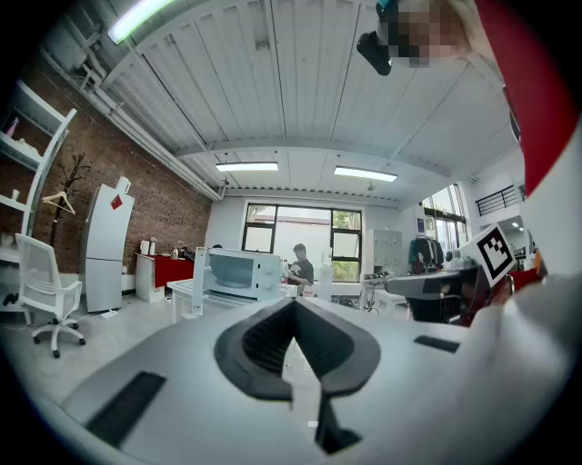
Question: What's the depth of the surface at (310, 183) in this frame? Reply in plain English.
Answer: The surface at (310, 183) has a depth from the camera of 333 cm.

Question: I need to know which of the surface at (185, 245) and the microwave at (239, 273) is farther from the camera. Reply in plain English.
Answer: Between the surface at (185, 245) and the microwave at (239, 273), the more distant from the lens is the surface at (185, 245).

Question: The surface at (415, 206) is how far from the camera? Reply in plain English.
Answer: Along the camera's viewing axis, the surface at (415, 206) is 369 cm out.

